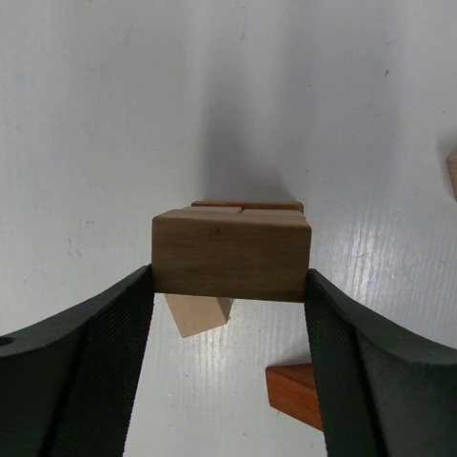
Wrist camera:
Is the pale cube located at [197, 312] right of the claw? no
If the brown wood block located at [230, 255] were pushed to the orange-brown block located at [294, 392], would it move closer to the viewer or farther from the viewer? farther
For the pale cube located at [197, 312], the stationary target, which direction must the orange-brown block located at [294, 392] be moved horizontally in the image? left
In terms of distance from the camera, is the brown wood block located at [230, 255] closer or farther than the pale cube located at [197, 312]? closer
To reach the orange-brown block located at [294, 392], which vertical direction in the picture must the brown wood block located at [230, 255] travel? down
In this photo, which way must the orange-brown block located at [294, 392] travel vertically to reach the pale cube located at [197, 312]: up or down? up
